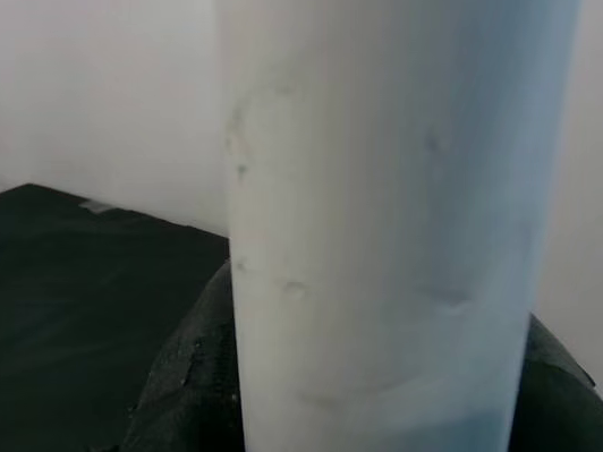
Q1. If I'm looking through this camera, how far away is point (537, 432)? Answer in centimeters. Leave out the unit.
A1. 6.4

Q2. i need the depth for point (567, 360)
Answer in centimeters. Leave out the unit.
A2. 7.0

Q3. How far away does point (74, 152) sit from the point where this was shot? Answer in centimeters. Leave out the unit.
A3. 80.3

